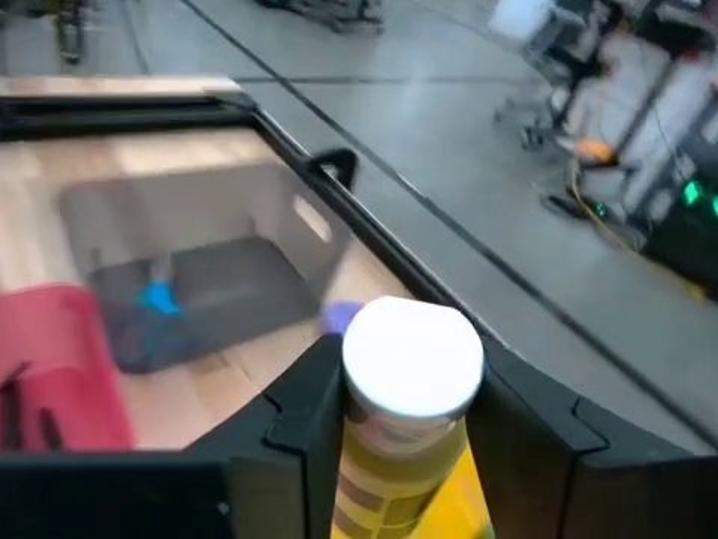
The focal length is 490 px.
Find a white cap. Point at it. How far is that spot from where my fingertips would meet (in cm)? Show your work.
Where the fingertips would meet: at (406, 354), depth ≈ 10.9 cm
White cap: at (413, 357), depth ≈ 9.1 cm
Ahead = object depth - fingertip depth = 9.1 - 10.9 = -1.8 cm
Right of the fingertips ≈ 0.0 cm
Down from the fingertips ≈ -0.3 cm
Total distance = √(ahead² + right² + down²) = √((-1.8)² + 0.0² + (-0.3)²) = 1.8 cm
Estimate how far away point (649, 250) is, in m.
2.608
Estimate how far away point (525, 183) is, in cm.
298.1
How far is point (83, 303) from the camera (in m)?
0.302
